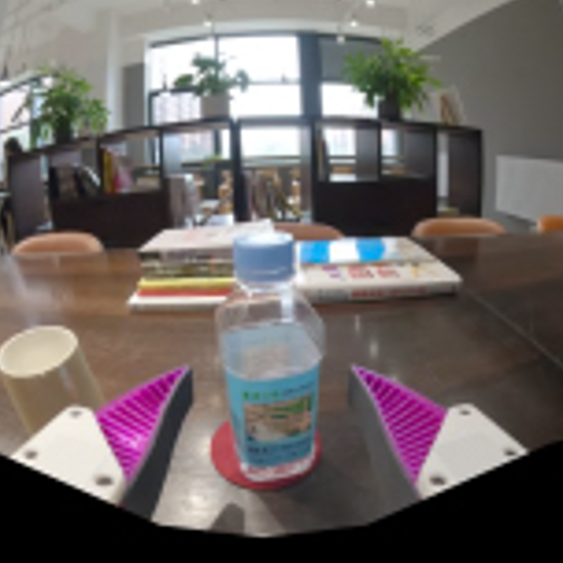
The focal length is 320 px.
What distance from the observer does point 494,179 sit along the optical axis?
11.329 feet

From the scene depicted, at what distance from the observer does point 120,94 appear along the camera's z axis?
485.0 centimetres

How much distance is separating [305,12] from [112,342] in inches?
247.08

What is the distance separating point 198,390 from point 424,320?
31.0 cm

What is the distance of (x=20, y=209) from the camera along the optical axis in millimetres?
1567

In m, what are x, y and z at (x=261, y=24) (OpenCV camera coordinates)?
(-0.308, -4.635, 4.505)

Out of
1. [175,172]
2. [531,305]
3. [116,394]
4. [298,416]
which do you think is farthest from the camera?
[175,172]

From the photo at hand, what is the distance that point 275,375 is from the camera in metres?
0.164

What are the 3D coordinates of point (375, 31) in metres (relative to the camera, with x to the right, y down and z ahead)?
(1.925, -4.700, 4.632)

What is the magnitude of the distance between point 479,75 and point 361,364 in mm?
4768

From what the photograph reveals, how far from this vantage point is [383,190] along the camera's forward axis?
5.341ft

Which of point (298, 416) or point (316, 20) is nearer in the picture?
point (298, 416)

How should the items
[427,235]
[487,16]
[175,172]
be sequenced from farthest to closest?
[487,16] → [175,172] → [427,235]

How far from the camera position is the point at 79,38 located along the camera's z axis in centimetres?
379.5

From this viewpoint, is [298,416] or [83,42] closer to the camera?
[298,416]

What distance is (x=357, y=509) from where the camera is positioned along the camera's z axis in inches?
6.94

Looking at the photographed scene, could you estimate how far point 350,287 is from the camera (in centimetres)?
48.9

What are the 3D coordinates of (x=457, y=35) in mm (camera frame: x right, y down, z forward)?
(2759, -3547, 3196)

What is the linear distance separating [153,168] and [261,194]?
14.233 feet

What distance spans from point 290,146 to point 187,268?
5656 mm

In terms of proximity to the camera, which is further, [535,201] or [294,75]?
[294,75]

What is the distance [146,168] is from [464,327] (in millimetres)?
5725

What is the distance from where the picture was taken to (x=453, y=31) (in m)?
3.228
